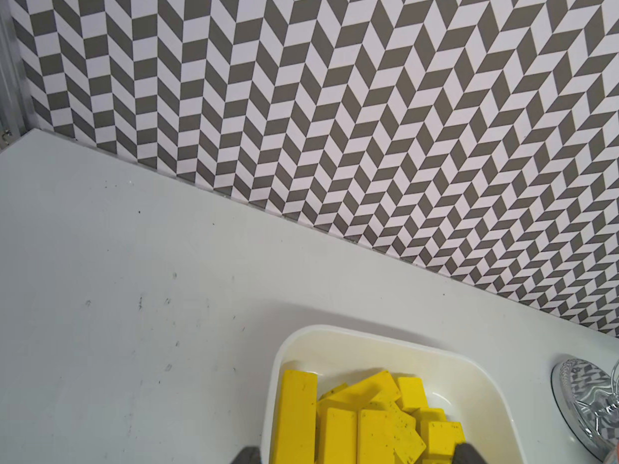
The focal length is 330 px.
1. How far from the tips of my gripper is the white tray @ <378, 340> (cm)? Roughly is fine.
25
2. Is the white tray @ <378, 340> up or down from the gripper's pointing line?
down
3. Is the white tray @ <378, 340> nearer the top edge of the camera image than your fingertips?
yes
